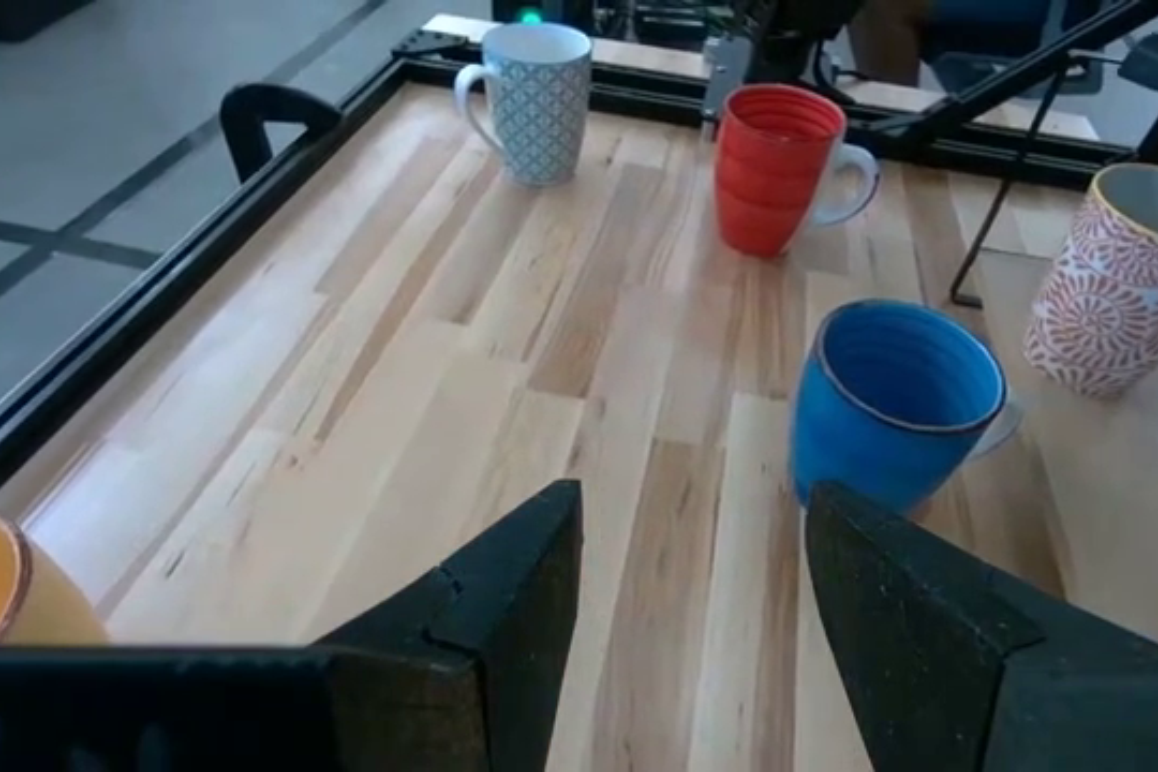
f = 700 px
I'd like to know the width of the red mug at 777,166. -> About 116 millimeters
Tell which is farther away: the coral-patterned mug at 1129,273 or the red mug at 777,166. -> The red mug
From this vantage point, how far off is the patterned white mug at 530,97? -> About 520 millimeters
